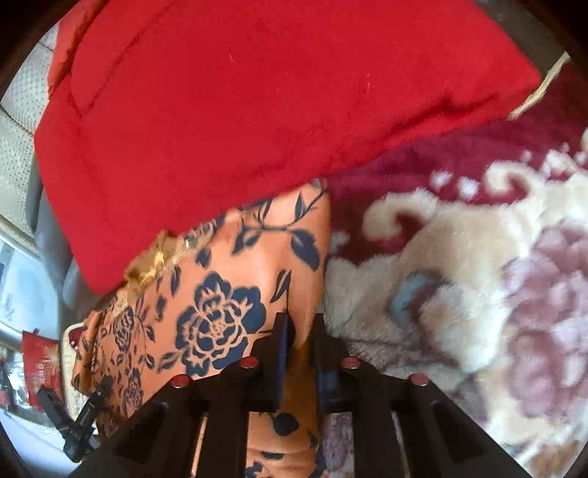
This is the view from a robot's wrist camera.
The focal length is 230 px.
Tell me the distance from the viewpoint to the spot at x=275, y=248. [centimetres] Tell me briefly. The range from the camera to the spot at x=275, y=248 is 13.1 centimetres.
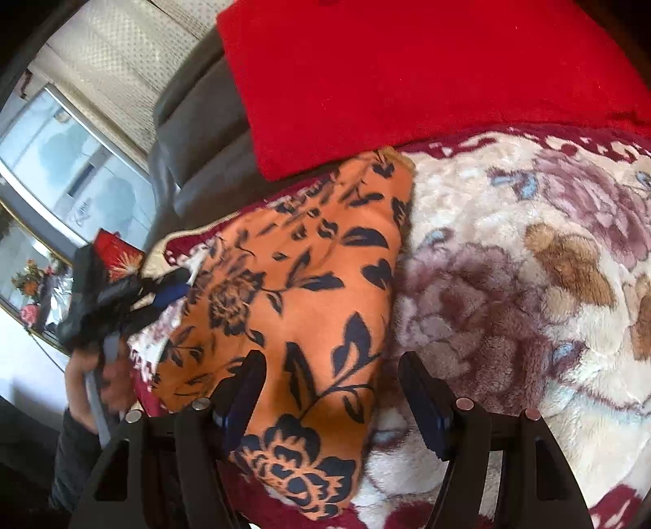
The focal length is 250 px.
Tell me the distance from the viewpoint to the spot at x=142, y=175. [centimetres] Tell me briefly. The range from the camera to the spot at x=142, y=175 is 89.4 centimetres.
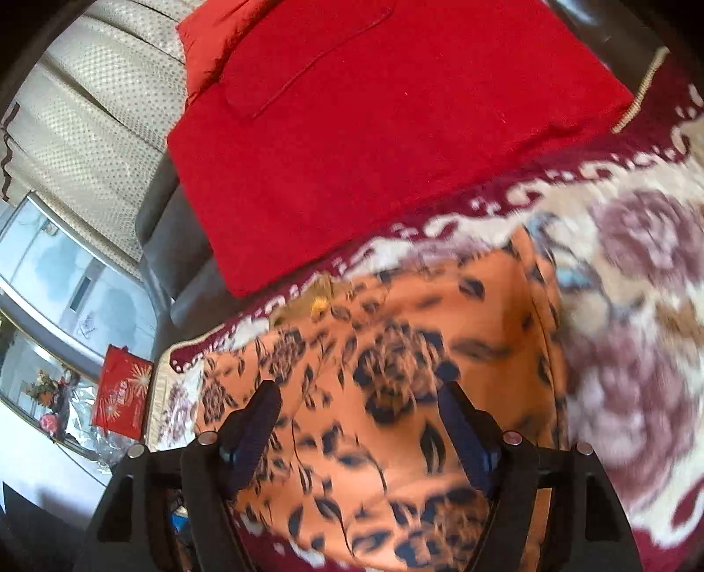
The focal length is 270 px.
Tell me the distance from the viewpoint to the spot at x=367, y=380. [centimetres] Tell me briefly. The range from the camera to the spot at x=367, y=380 is 19.6 centimetres.
